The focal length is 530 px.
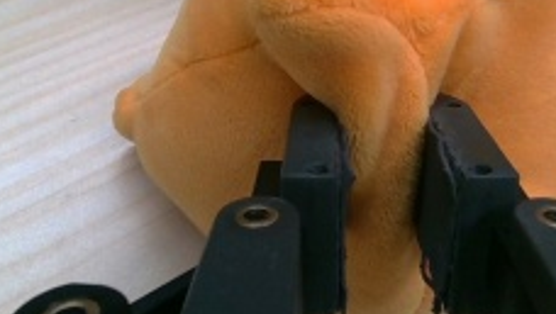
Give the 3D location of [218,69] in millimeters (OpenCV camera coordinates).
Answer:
(-12, -19, 111)

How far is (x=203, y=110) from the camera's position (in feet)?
0.38

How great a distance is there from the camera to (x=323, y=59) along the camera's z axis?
0.09 metres

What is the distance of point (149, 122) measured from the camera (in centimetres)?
13.1

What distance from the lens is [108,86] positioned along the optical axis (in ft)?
0.61

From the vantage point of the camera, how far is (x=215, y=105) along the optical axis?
0.375ft

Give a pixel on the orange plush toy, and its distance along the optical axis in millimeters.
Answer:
(388,37), 87 millimeters

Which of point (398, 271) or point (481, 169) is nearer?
point (481, 169)

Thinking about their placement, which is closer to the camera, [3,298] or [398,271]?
[398,271]

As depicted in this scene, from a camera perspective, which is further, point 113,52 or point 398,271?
point 113,52

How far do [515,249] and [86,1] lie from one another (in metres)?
0.18

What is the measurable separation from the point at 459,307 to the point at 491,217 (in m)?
0.01

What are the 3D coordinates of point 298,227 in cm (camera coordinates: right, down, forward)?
(0.3, 0.9, 7.1)

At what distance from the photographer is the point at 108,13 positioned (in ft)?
0.66

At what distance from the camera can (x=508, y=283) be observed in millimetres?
72

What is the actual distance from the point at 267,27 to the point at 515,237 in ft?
0.17

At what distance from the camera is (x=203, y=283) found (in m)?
0.06
